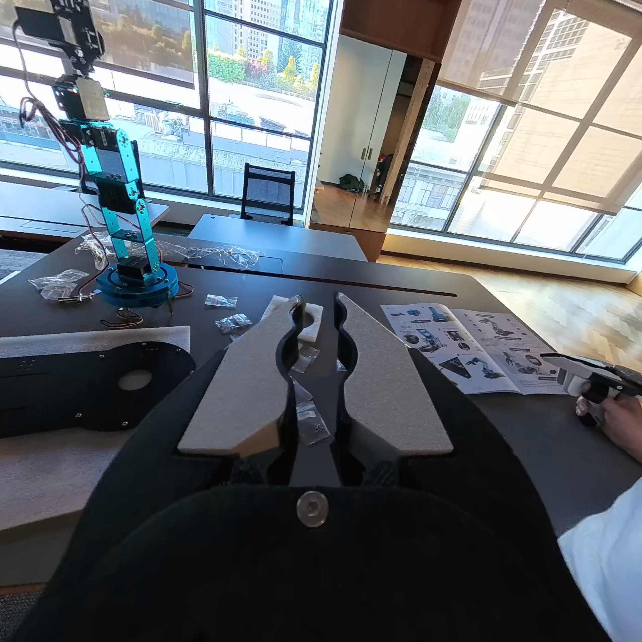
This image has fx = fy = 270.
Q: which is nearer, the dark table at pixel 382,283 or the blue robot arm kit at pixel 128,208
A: The blue robot arm kit.
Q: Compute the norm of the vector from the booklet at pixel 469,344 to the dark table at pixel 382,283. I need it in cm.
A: 29.8 cm.
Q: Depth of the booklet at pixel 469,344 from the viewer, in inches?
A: 23.9 in.
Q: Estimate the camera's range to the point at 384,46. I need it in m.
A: 2.295 m.
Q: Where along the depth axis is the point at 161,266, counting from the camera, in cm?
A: 51.6 cm.
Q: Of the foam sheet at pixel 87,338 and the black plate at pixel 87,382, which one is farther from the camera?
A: The foam sheet.
